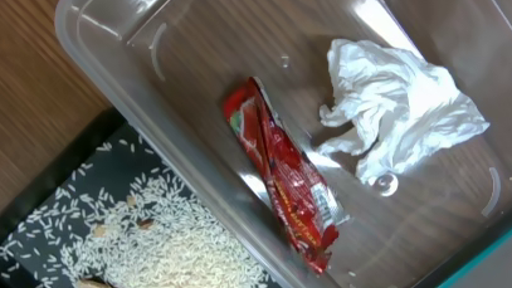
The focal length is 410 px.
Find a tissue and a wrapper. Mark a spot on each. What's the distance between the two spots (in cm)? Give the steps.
Tissue: pixel (401, 115), depth ≈ 24.6 cm
Wrapper: pixel (283, 176), depth ≈ 27.6 cm
Offset across the image ≈ 7.8 cm
Depth offset = 27.6 - 24.6 = 3.0 cm
Straight-line distance = sqrt(offset across the image^2 + depth offset^2) = sqrt(7.8^2 + 3.0^2) = 8.4 cm
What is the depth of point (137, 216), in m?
0.303
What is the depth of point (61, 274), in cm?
30.9
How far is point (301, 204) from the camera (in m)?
0.281
